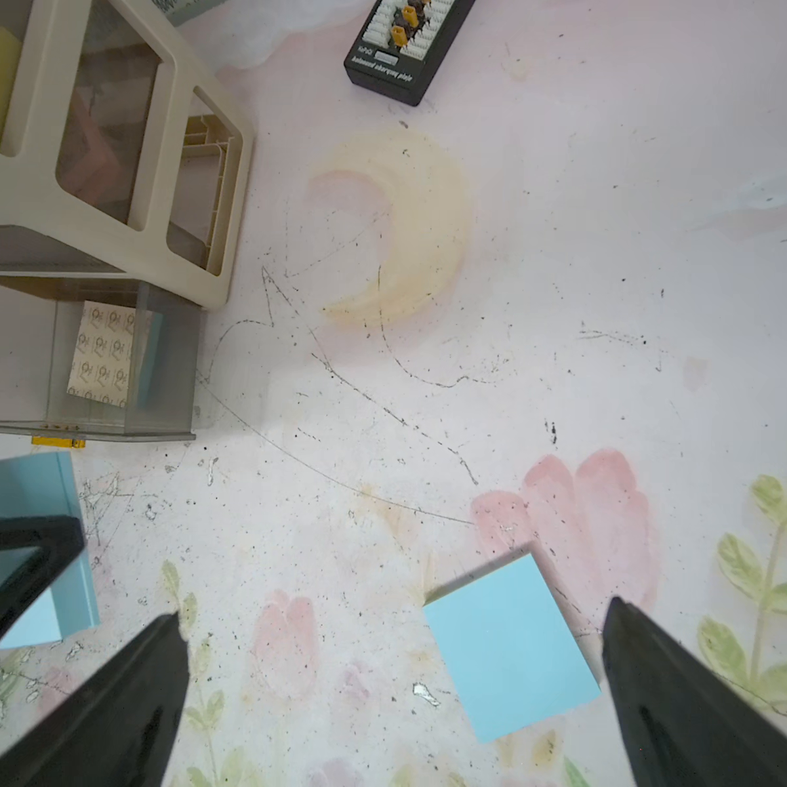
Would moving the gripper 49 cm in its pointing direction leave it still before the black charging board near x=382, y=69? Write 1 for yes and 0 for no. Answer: 0
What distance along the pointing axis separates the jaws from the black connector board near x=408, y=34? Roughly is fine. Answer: 35 cm
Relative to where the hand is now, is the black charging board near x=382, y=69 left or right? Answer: Left
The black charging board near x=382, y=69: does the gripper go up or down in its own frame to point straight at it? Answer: Up
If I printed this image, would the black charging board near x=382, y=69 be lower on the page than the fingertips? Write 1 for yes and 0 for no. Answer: 0
